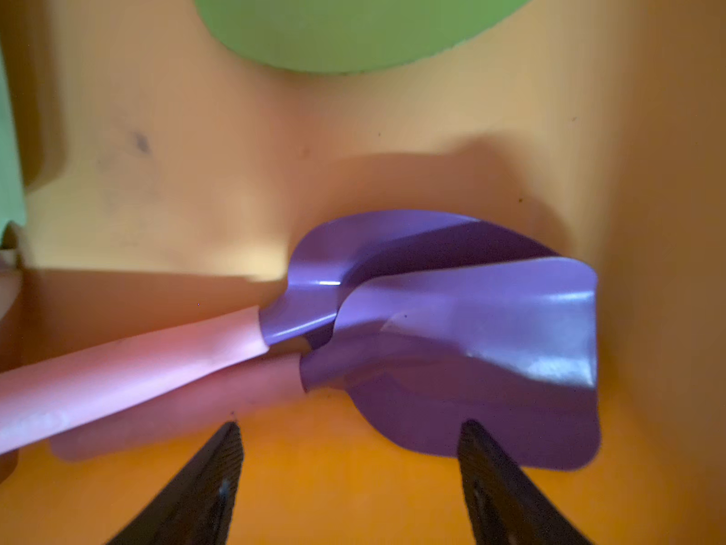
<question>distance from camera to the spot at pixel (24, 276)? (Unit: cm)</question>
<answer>~11.4 centimeters</answer>
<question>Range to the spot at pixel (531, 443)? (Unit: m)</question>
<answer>~0.103 meters</answer>
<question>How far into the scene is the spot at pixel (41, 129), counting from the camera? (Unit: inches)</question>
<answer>~4.0 inches</answer>
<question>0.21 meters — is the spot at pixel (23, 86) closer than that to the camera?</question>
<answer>yes</answer>
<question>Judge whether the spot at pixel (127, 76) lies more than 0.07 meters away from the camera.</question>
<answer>yes</answer>
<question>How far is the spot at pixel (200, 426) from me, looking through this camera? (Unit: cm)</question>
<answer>~11.7 centimeters</answer>
